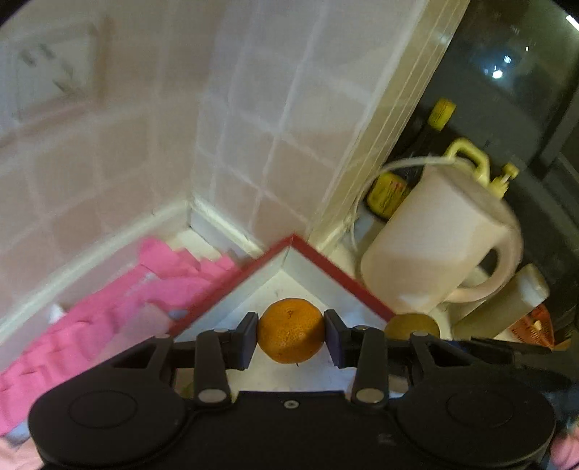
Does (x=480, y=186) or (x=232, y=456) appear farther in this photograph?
(x=480, y=186)

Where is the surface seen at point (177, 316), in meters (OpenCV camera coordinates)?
(-0.122, 0.069, 0.271)

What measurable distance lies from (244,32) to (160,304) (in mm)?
310

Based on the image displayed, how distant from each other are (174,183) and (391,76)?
29.8 centimetres

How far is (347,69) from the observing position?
190mm

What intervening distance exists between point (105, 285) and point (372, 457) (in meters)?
0.358

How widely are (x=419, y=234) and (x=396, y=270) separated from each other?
0.223 feet

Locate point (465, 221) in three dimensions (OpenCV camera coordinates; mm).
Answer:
(216, -39, 279)

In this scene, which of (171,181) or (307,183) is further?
(171,181)

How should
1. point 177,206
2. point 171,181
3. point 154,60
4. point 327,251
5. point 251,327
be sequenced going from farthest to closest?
point 327,251, point 177,206, point 171,181, point 154,60, point 251,327

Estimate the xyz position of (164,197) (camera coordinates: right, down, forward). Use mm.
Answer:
(-173, -76, 339)

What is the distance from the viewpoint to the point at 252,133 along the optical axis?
27.7 centimetres

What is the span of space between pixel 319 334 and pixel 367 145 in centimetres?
21.7

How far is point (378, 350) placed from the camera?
0.085m

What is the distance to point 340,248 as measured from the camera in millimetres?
488

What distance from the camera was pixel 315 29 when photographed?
179 mm

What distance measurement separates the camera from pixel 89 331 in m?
0.227

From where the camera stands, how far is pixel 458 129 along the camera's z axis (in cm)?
38.3

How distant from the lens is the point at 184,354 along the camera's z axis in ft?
0.297

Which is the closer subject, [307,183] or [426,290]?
[307,183]

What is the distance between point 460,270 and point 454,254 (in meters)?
0.034

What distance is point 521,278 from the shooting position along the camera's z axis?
31.2cm

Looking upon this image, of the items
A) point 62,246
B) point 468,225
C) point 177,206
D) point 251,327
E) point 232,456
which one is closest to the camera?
point 232,456
